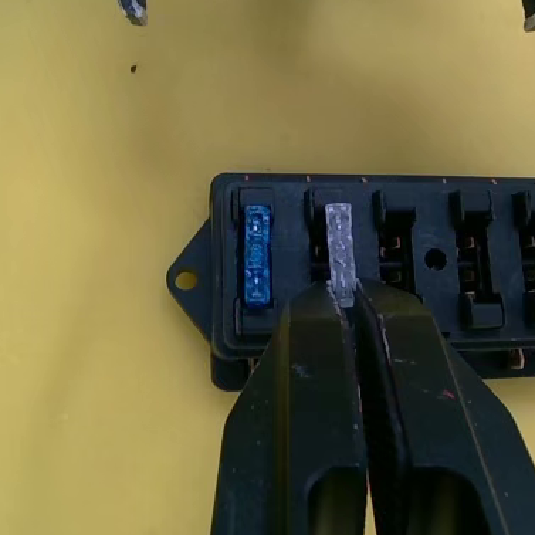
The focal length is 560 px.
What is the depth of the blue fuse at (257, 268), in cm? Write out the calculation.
Physical size ≈ 2.1 cm
Edges: (257, 205), (257, 308)
Size in the image = 308 - 205 = 103 px
Distance from the camera = focal length * physical size / size in the image = 560 * 2.1 / 103 = 11.4 cm
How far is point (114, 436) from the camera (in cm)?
12.6
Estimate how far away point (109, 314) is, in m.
0.130
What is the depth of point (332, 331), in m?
0.074
